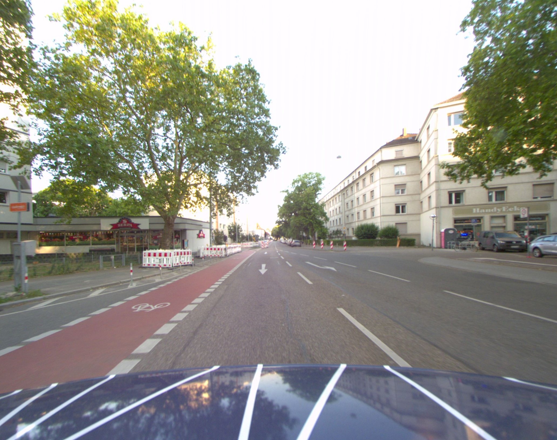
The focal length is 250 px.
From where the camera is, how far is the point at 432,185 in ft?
107

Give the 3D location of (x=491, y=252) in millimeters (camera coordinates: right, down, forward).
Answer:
(18992, 3028, 23493)

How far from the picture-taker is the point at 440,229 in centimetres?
3027

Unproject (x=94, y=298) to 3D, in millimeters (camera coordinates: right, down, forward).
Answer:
(-6081, 2567, 7457)

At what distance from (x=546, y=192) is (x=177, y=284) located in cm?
3668

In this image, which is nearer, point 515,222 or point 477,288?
point 477,288

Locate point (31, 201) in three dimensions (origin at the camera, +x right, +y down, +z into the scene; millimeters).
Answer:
(-23410, -1790, 21764)

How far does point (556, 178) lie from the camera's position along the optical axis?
27.5 m

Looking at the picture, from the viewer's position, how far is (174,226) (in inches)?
848

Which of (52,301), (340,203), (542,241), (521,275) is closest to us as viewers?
(52,301)

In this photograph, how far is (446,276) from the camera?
10630 mm

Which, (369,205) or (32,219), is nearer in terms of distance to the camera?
(32,219)

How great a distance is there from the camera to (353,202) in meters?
56.0

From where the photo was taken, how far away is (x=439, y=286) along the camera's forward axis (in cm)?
844

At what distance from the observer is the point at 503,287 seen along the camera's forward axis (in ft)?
28.2

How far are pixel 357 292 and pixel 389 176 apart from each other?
37700 mm

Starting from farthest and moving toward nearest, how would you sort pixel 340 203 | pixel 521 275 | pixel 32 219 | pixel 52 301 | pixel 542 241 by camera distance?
pixel 340 203
pixel 32 219
pixel 542 241
pixel 521 275
pixel 52 301

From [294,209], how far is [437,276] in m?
45.4

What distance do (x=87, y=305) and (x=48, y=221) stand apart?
23.3 m

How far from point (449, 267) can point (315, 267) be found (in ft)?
21.9

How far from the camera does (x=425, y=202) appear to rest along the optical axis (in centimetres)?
3654

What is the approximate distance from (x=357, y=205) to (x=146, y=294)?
164 ft

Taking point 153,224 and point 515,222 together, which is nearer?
point 153,224
